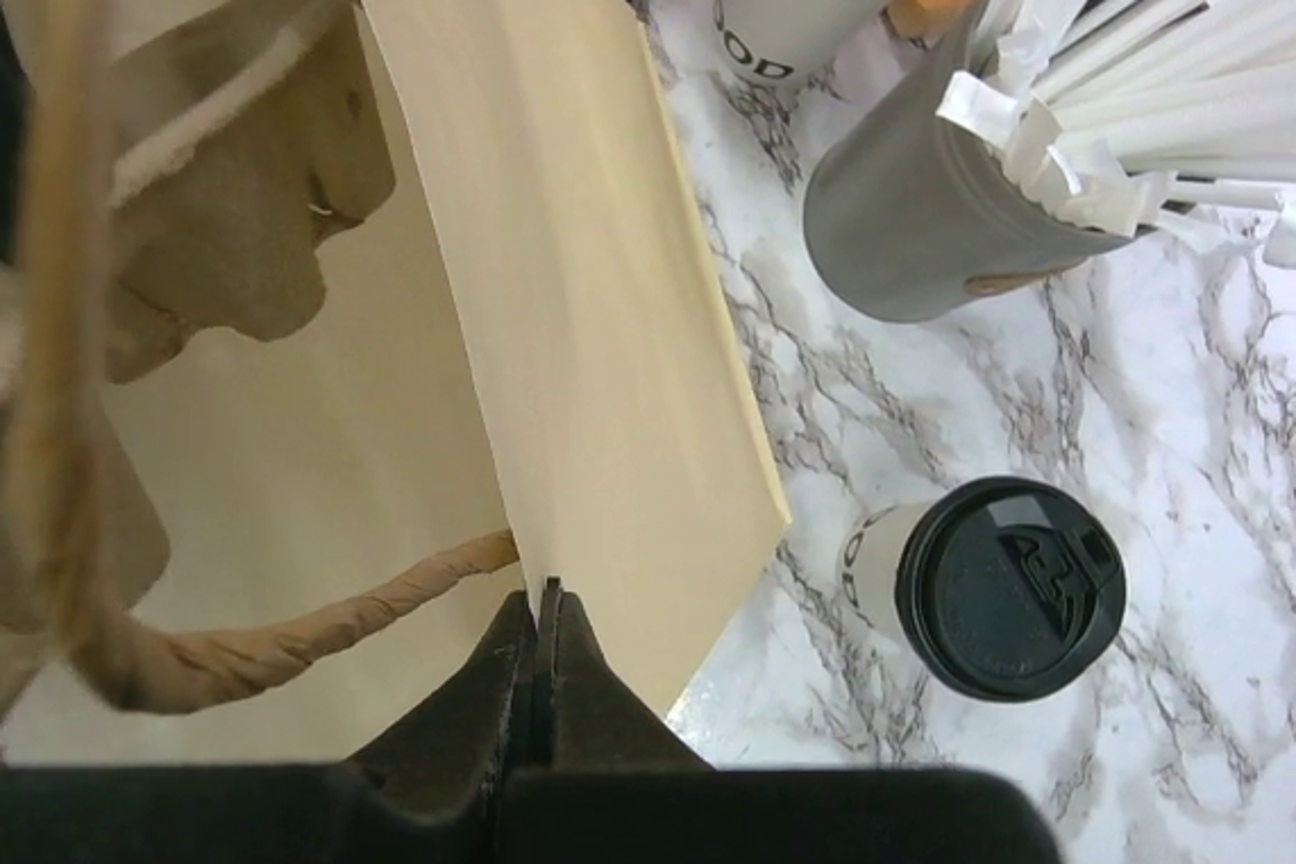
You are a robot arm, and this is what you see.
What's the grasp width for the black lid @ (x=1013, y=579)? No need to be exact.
about 85mm
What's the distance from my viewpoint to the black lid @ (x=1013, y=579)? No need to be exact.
about 345mm
